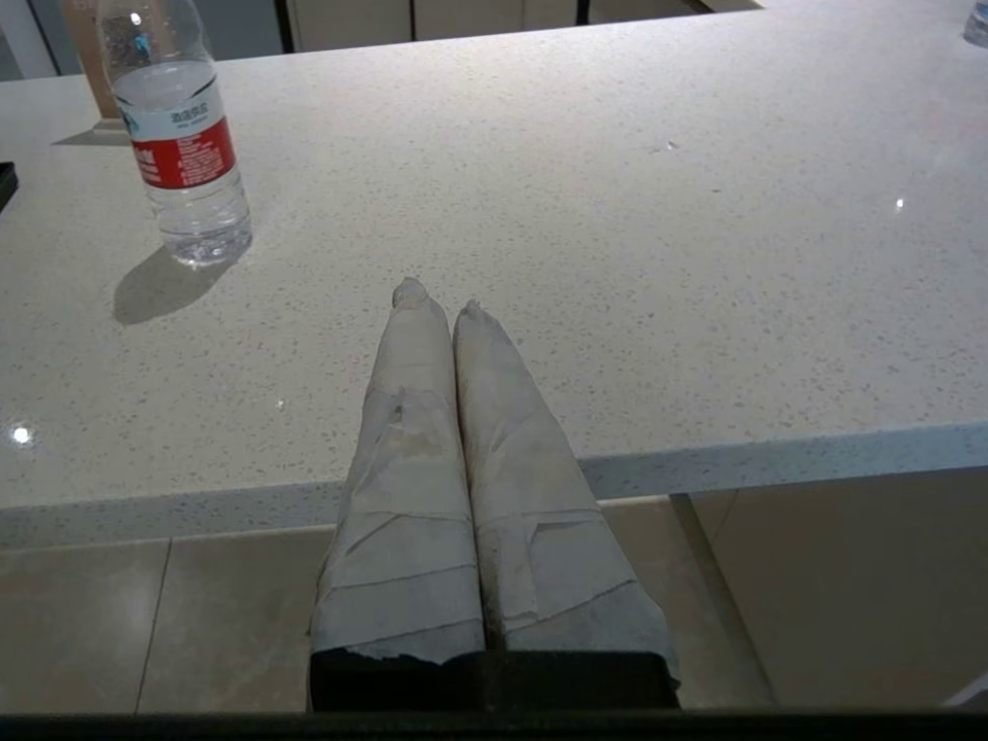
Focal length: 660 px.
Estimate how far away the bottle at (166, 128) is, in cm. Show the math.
Real size ≈ 6.0 cm
Opposite edges: (130, 139), (224, 111)
Apparent size = √((224 - 130)² + (139 - 111)²) = 98 px
Depth = focal length × real size / apparent size = 660 × 6.0 / 98 = 40.4 cm
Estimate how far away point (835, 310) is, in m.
0.39
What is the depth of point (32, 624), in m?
1.22
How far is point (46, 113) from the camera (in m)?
0.68
